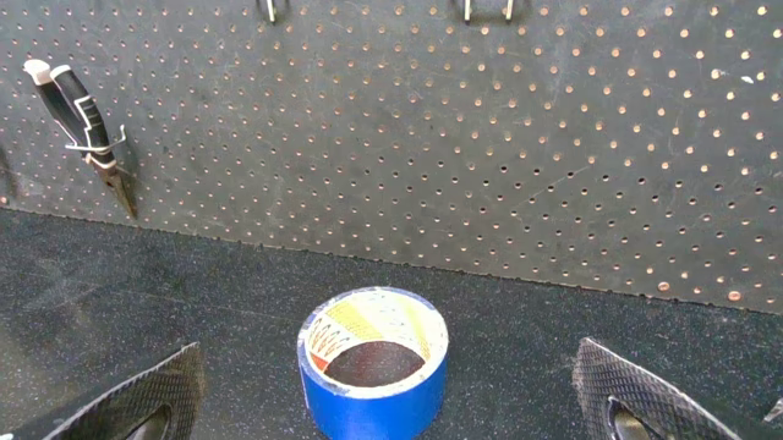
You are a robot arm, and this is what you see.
The blue tape roll at x=373, y=359, left or right of the fingertips, and how much?
left 1.4 centimeters
Along the gripper's pointing direction, would the blue tape roll at x=373, y=359 lie beyond a 29 centimeters advance?
1: No 2: Yes
1
Should the TCP slide left or right to align with the black-handled pliers at x=86, y=122?
1: left 2: right
1
